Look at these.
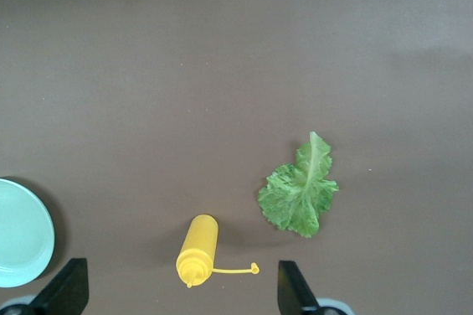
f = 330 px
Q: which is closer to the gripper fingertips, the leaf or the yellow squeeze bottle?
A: the yellow squeeze bottle
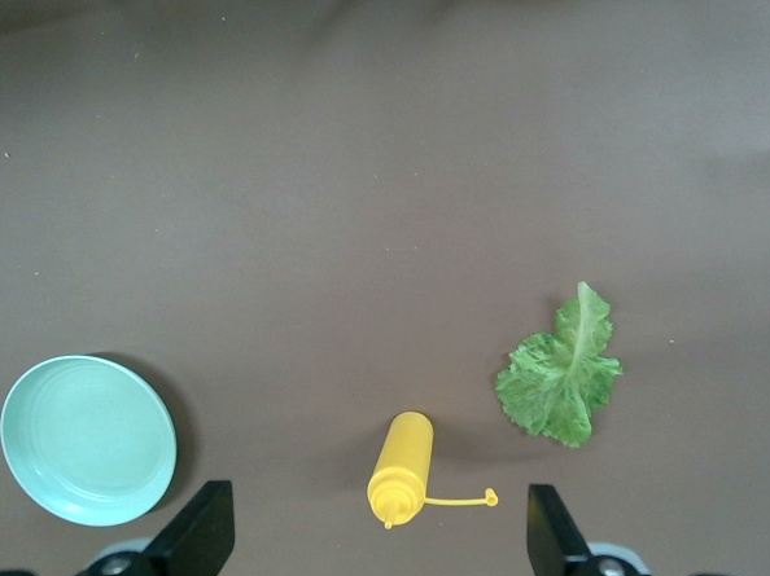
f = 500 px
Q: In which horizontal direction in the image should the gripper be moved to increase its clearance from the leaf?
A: left
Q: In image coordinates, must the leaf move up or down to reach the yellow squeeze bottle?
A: down
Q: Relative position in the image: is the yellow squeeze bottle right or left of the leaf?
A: left
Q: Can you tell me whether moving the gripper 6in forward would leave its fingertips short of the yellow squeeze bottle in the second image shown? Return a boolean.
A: true
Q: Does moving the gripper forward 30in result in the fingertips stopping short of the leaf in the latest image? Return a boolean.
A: false
